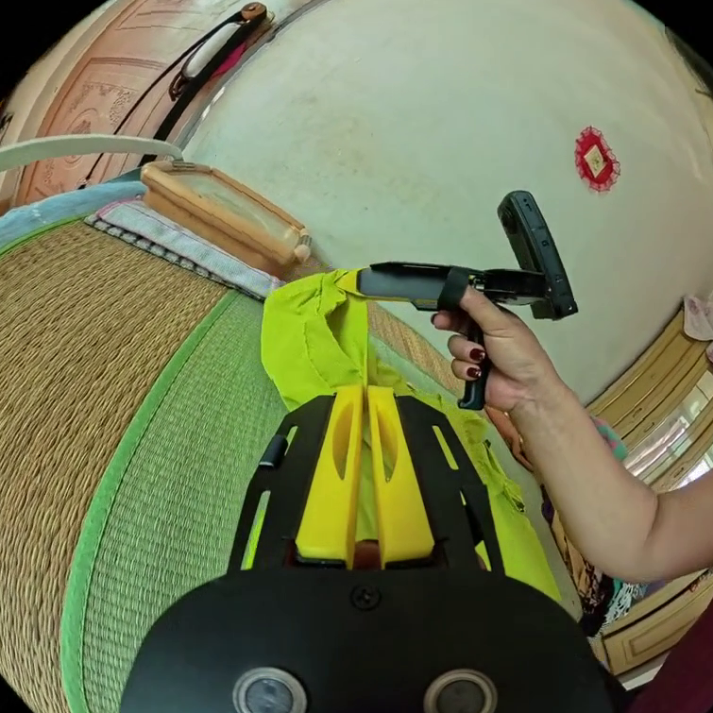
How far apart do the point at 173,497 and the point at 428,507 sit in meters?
0.184

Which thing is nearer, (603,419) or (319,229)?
(319,229)

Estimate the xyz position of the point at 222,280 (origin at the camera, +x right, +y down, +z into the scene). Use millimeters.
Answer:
(-215, -128, 396)

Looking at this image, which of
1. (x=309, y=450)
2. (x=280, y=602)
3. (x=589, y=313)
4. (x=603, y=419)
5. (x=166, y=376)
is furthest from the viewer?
(x=603, y=419)

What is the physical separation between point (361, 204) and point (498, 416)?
916mm

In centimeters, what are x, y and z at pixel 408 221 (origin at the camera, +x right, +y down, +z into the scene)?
(16.0, -43.6, 79.6)

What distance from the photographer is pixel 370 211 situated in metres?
0.772

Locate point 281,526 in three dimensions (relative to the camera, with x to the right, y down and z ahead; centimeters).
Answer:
(-2.1, 4.5, 6.0)

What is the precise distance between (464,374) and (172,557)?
0.880 ft

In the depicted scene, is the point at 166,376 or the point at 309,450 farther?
the point at 166,376

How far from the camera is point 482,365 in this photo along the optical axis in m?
0.224

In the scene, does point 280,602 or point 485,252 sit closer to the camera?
point 280,602

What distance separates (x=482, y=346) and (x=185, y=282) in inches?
15.33

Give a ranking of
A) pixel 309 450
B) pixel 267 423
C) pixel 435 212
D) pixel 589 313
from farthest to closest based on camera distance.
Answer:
pixel 589 313, pixel 435 212, pixel 267 423, pixel 309 450

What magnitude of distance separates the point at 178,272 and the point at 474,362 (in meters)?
0.411

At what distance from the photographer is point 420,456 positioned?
8.3 centimetres

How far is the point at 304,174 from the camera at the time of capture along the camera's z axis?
697 millimetres

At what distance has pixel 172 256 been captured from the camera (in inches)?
13.56

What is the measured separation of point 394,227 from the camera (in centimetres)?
80.5

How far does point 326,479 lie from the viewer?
0.075 meters

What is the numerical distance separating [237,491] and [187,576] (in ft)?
0.273

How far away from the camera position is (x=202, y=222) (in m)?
0.419

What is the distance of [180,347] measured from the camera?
0.841 ft
